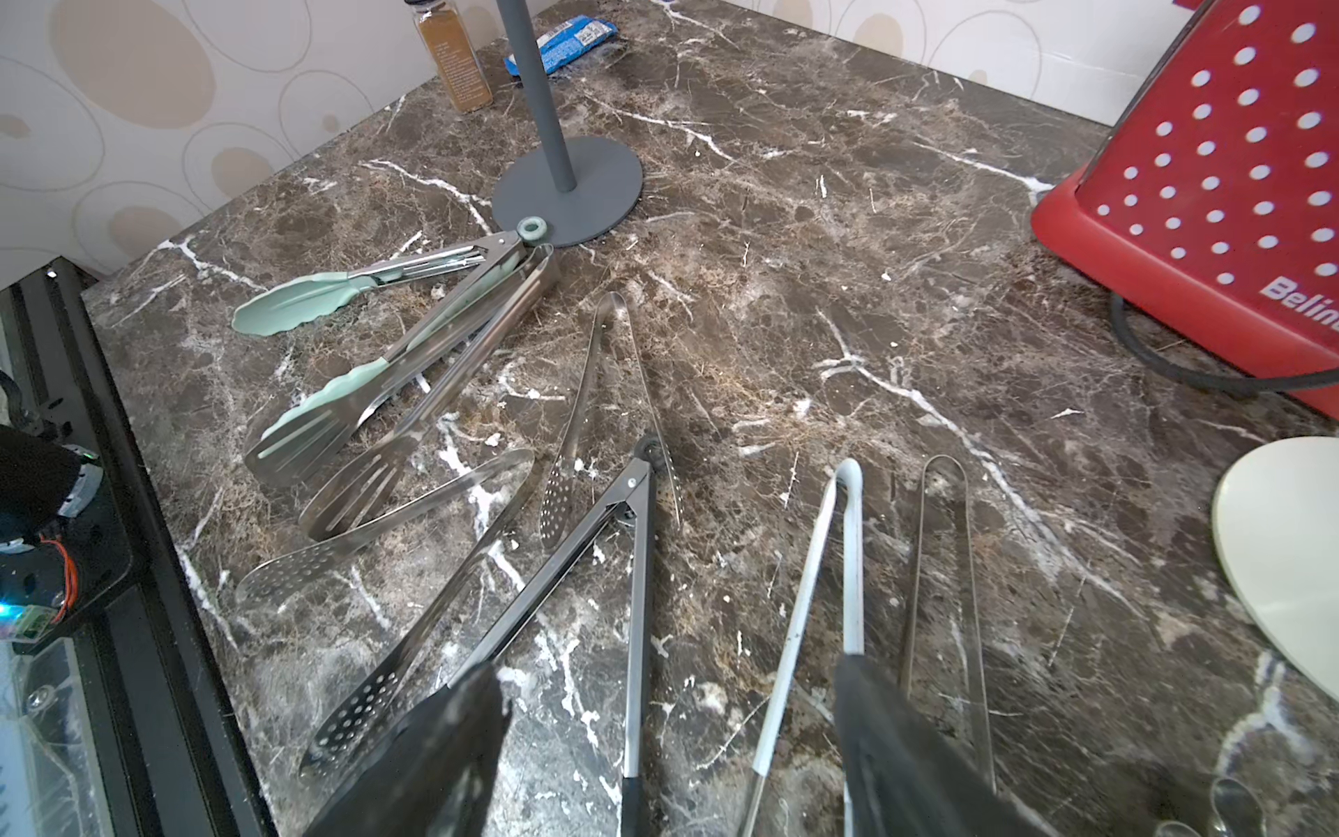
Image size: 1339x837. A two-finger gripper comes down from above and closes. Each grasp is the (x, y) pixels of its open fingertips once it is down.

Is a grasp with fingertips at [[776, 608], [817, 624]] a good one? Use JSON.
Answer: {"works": true}

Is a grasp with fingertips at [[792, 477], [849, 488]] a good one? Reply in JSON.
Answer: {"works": false, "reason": "off_balance"}

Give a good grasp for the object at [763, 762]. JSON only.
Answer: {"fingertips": [[769, 604], [825, 628]]}

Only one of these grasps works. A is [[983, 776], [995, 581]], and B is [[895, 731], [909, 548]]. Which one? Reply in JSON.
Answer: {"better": "B", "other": "misses"}

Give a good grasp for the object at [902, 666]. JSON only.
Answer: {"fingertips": [[876, 624], [931, 642]]}

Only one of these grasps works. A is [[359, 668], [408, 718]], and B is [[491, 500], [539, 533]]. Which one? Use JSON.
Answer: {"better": "A", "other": "off_balance"}

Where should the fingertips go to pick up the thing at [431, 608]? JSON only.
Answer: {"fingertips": [[381, 614], [442, 670]]}

